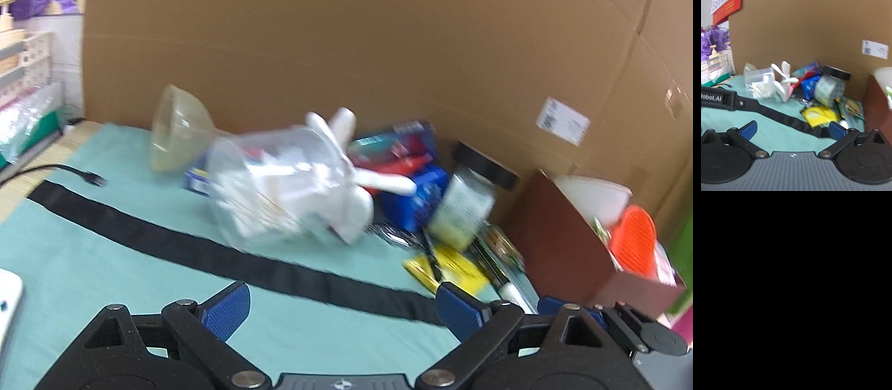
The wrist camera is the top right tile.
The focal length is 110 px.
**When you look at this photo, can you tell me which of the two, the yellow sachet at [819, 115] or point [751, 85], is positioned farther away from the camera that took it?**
Point [751, 85] sits farther back.

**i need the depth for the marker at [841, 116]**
Looks like 23.3 centimeters.

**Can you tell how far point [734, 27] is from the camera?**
The depth is 37.1 centimeters.

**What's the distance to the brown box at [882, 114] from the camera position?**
14.3 centimeters or so.

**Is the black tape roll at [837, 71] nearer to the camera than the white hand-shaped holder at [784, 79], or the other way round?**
The black tape roll is the nearer one.

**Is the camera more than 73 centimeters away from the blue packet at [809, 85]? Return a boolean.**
false

